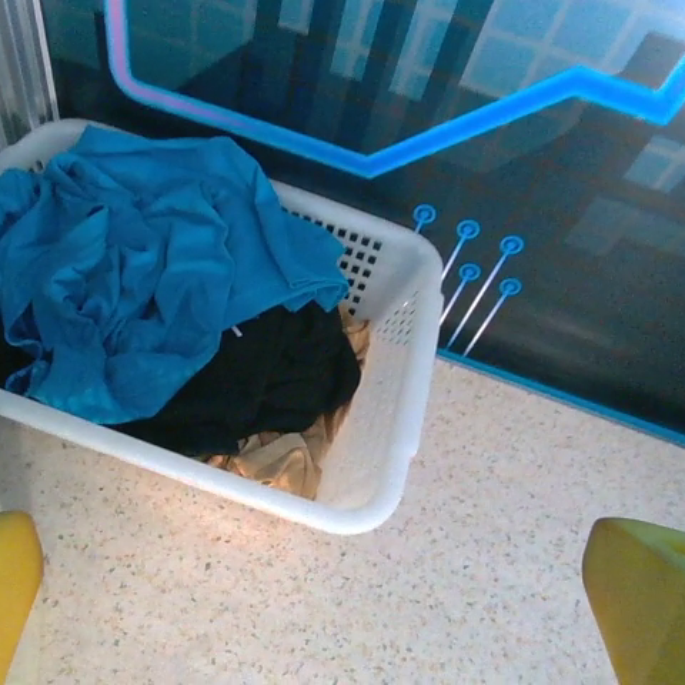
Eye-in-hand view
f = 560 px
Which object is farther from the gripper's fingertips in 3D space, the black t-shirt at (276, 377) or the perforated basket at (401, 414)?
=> black t-shirt
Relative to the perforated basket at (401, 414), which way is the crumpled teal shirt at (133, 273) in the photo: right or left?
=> left
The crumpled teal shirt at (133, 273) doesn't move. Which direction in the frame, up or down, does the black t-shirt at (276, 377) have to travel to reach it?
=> up
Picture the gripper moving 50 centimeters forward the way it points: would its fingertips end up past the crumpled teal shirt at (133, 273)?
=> yep
